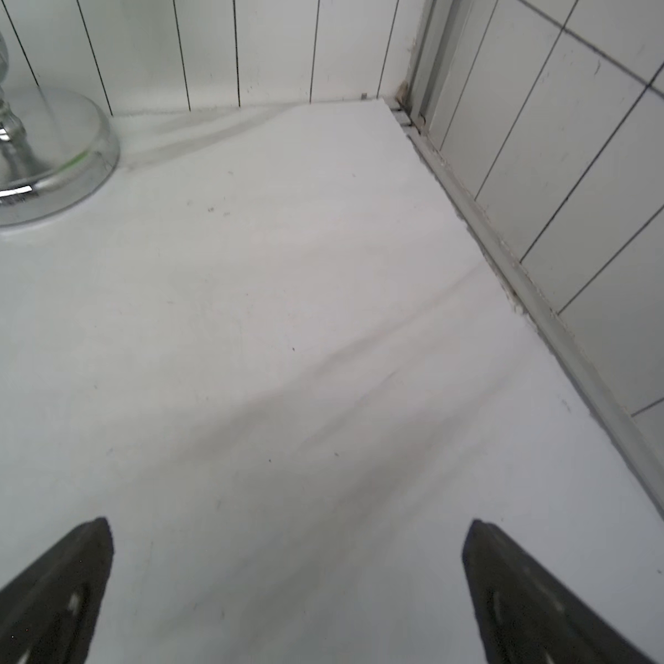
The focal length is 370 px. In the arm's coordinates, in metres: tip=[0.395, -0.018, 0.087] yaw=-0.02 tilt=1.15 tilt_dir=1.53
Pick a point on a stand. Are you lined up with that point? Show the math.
Stand: pixel (9, 166)
Spot straight below the gripper: (282, 586)
Offset right in the picture ~ -0.200 m
Offset up in the picture ~ 0.230 m
Picture right, in the arm's axes = (cos(yaw), sin(yaw)) = (cos(-0.02), sin(-0.02)) = (1.000, -0.020)
Picture up, in the arm's axes = (-sin(yaw), cos(yaw)) = (0.020, 1.000)
Move = offset right * picture right + offset up * picture up = -0.200 * (1.000, -0.020) + 0.230 * (0.020, 1.000) = (-0.195, 0.234) m
New position = tip + move = (0.395, -0.018) + (-0.195, 0.234) = (0.200, 0.216) m
Length of the move = sqrt((-0.195)**2 + 0.234**2) = 0.305 m
Lined up (within 0.02 m)? 0.305 >= 0.02, so no
